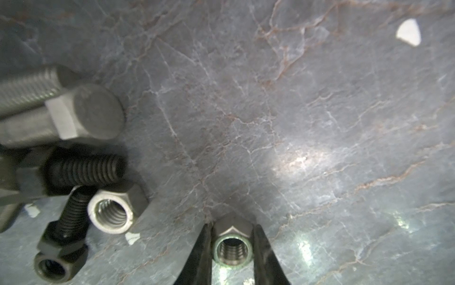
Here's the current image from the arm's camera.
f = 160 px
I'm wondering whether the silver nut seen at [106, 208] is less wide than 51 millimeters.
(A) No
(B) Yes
B
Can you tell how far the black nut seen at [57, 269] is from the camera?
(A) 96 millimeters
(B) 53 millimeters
A
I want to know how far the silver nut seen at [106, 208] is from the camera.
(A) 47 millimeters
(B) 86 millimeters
B
